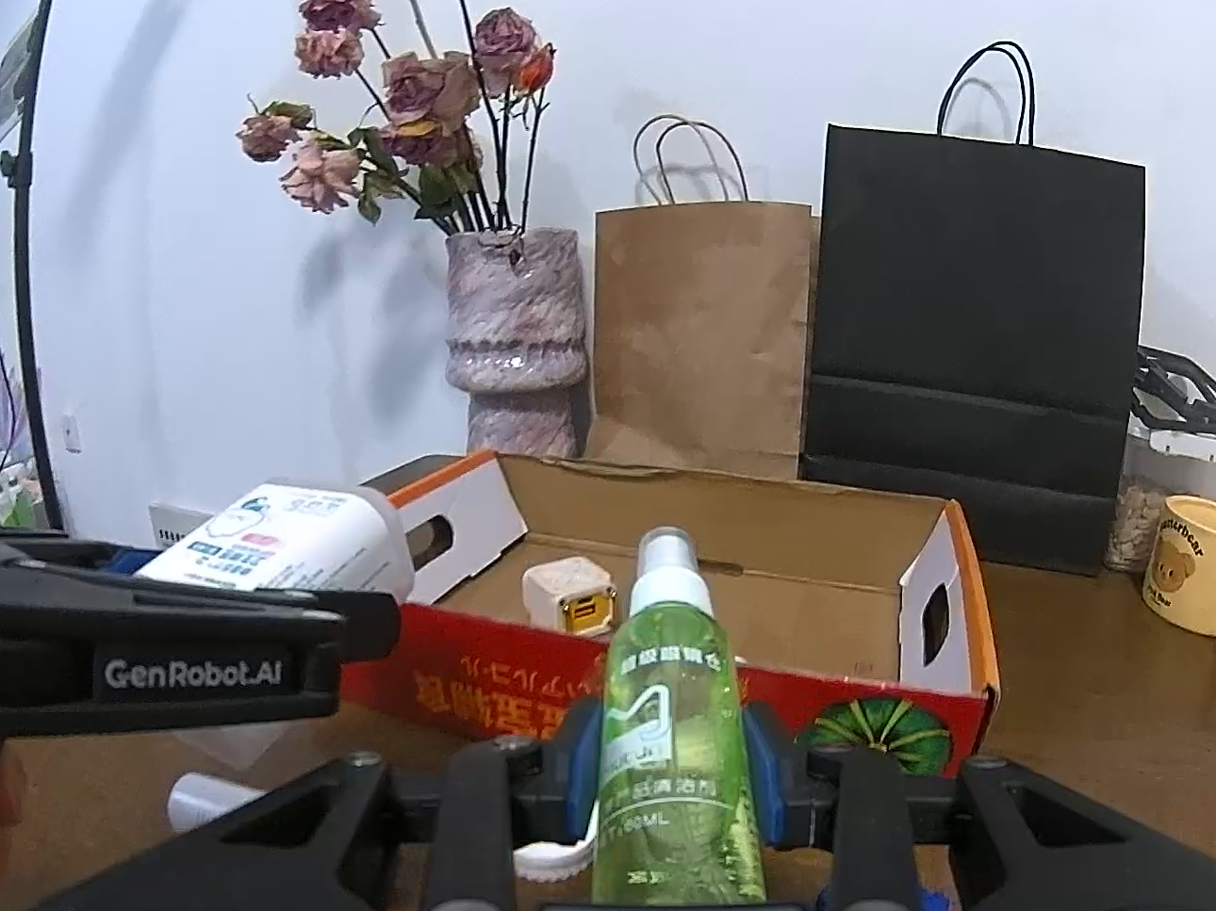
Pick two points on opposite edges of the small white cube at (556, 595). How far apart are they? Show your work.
Real size ≈ 5.6 cm
Edge pixels: (522, 595), (616, 595)
Size in the image = 616 - 522 = 94 px
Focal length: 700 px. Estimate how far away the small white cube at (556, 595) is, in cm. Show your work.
Depth = focal length × real size / size in the image = 700 × 5.6 / 94 = 41.7 cm
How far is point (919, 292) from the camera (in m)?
0.480
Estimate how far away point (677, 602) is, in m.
0.164
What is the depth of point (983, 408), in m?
0.490
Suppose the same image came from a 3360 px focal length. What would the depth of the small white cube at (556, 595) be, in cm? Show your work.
Depth = focal length × real size / size in the image = 3360 × 5.6 / 94 = 200.2 cm
